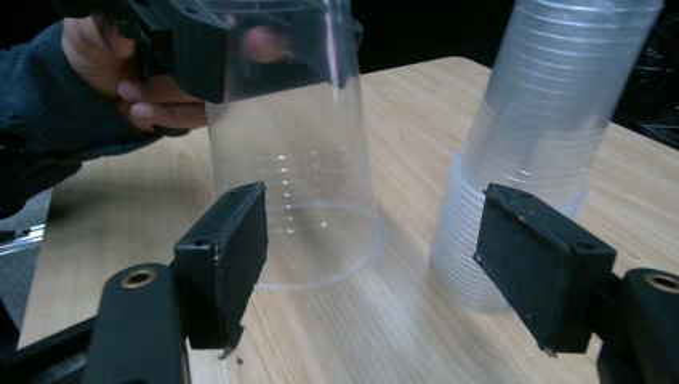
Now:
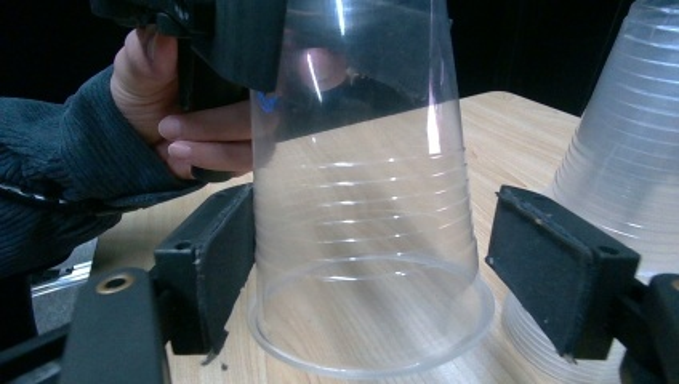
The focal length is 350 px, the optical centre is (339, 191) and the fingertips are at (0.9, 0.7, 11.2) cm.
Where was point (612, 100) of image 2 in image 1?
[508, 64]
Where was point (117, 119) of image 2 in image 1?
[73, 77]
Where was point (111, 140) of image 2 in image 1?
[69, 96]
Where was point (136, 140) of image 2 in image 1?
[95, 96]
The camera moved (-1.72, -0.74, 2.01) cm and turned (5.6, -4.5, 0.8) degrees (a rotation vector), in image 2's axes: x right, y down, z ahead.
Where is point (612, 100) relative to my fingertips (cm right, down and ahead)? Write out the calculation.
In image 1: (508, 64)
Lens distortion: small
Corrected for the turn = (508, 64) rotated by (-5.6, 4.5, -0.8) degrees = (536, 95)
Shift in x = 536 - 612 = -76 px
Pixels from centre = 536 - 339 = 197 px
Depth = (focal length * move right - pixels from centre * move ahead) / shift = (350 * (-1.72) - 197 * 2.01) / (-76) = (-602 - 395.97) / (-76) = -997.97 / (-76) = 13.1 cm
Right of the camera: about 10.4 cm
Down from the camera: about -3.5 cm
Offset = (right, down, depth) - fingertips = (10.4, -3.5, 13.1) - (0.9, 0.7, 11.2) = (9.5, -4.2, 1.9) cm
Between the fingers? no
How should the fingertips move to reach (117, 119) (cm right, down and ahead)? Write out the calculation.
In image 1: (73, 77)
Lens distortion: small
Corrected for the turn = (73, 77) rotated by (-5.6, 4.5, -0.8) degrees = (119, 122)
Shift in y = 122 - 119 = 3 px, too small to triangulate
Estimated depth: about 18.8 cm
Right of the camera = (x - centre x) * depth / focal length = (117 - 339) * 18.8 / 350 = -11.9 cm
Down from the camera = (y - centre y) * depth / focal length = (119 - 191) * 18.8 / 350 = -3.9 cm
Offset = (right, down, depth) - fingertips = (-11.9, -3.9, 18.8) - (0.9, 0.7, 11.2) = (-12.8, -4.6, 7.6) cm
Between the fingers? no
